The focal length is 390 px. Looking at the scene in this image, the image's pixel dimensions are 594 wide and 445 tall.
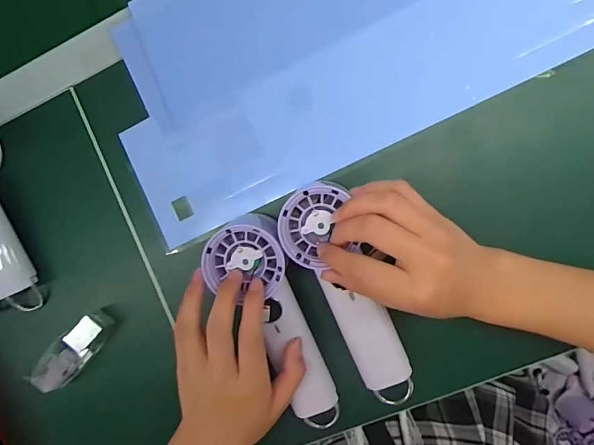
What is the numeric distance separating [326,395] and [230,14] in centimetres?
35.7

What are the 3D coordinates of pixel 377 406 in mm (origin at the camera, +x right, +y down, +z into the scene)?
(73, 168, 357)

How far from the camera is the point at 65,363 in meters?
0.38

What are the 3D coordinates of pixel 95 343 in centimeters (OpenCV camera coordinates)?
(-18.8, 11.3, 36.6)

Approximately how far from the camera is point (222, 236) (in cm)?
30.2

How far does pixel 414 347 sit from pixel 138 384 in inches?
11.72

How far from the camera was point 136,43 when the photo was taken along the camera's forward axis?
1.191 ft

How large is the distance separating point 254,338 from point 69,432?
0.25m

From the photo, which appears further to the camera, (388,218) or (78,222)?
(78,222)

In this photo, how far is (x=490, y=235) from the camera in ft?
2.20

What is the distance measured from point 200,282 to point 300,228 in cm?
8.7

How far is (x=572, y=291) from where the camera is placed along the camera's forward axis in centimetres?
28.8

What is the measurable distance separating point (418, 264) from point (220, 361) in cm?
15.5

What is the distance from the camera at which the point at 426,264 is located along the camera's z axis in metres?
0.25

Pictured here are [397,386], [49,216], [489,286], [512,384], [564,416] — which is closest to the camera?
[489,286]

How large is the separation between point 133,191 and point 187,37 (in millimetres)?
154

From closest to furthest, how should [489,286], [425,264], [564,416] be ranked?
[425,264] → [489,286] → [564,416]

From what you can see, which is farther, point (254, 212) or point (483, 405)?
point (483, 405)

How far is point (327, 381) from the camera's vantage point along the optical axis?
1.099 ft

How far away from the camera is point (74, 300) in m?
0.42

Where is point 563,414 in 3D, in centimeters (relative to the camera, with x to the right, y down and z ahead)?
(55.6, 40.2, 81.9)

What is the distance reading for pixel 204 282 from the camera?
301 millimetres

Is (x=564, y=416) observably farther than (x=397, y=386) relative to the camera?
Yes
